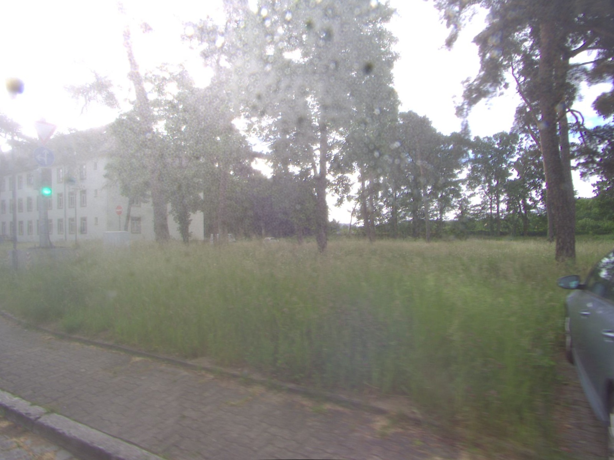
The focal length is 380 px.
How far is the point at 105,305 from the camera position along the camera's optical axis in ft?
18.8

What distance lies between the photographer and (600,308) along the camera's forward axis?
3059 mm

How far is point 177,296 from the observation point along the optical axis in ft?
17.4

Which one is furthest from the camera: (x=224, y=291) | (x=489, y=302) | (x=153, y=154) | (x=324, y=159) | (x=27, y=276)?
(x=324, y=159)

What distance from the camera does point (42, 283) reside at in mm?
7244

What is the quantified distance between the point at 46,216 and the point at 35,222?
3154 millimetres

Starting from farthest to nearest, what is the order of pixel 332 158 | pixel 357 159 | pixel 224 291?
pixel 332 158 > pixel 357 159 > pixel 224 291

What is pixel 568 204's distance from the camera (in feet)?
34.6

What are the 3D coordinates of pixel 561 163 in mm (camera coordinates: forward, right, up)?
(10600, 7064, 1785)

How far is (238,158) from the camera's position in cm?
2047

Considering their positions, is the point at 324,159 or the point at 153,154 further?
the point at 324,159

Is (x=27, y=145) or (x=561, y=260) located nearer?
(x=561, y=260)

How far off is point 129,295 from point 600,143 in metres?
11.6

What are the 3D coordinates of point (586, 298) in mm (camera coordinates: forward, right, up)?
(3655, 2687, -637)

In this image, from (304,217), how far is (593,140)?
52.1 feet

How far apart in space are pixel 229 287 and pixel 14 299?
188 inches

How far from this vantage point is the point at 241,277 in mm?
5135

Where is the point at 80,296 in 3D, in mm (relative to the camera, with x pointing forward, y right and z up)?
(6292, -3821, -1074)

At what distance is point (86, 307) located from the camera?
20.2ft

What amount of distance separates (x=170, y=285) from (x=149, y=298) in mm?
383

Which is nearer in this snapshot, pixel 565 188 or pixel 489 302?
pixel 489 302

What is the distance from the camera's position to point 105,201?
48.2m

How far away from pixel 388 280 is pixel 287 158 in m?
16.4
